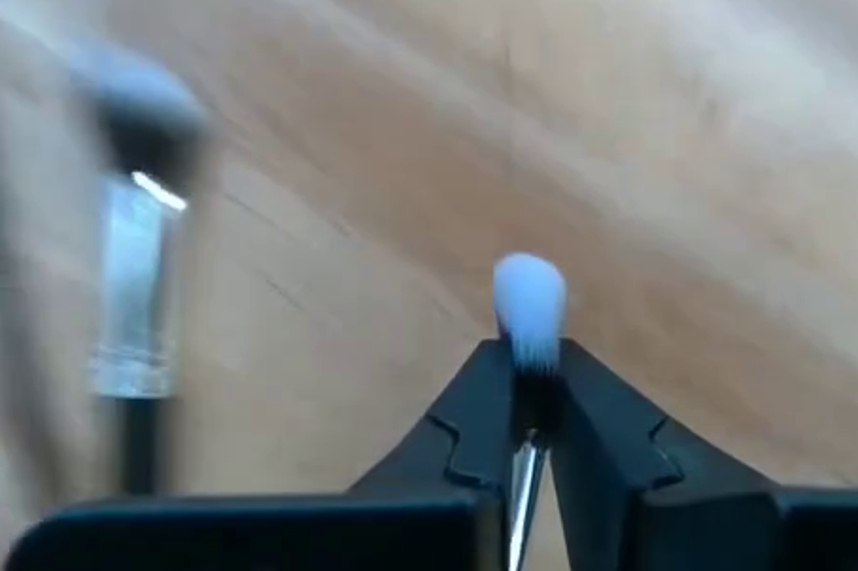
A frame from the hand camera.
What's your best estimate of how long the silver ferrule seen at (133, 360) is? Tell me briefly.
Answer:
My estimate is 4.9 cm.
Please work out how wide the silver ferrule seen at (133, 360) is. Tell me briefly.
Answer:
That'd be about 1.6 cm.
